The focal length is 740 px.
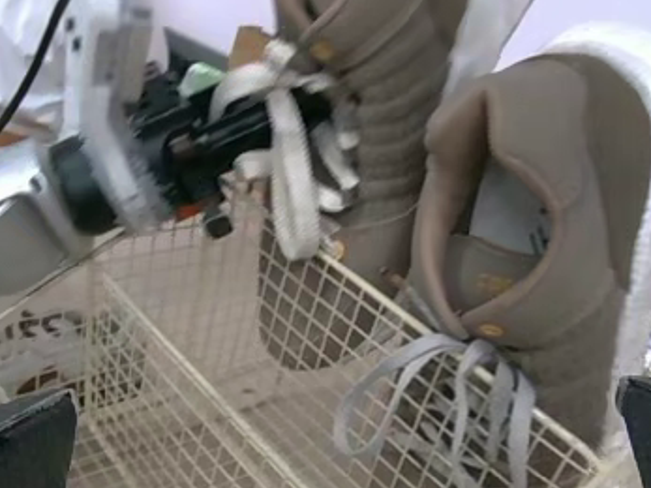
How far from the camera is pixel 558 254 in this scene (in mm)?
247

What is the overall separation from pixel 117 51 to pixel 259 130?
6.5cm

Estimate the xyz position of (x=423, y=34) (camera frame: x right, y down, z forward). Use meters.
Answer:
(0.037, -0.079, 0.295)

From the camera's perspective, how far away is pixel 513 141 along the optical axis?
0.249 m

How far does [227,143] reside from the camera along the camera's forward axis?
321 millimetres

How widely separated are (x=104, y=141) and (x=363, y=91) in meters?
0.109

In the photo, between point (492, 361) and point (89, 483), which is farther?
point (89, 483)

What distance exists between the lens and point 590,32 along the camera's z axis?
27.9 cm

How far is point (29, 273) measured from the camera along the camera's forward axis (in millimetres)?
331

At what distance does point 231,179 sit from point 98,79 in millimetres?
70

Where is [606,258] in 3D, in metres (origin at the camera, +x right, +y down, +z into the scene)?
(0.094, 0.005, 0.254)

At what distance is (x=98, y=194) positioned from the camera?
1.049 ft

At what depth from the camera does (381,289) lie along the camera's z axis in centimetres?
32.3

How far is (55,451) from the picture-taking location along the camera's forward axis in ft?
0.298

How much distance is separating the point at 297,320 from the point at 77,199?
11.4cm

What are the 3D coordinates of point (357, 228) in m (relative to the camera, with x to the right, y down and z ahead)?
(0.013, -0.006, 0.328)

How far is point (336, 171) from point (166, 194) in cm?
7.5

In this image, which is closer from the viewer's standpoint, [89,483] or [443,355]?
[443,355]

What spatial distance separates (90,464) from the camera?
1.395ft

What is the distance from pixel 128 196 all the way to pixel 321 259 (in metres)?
0.088
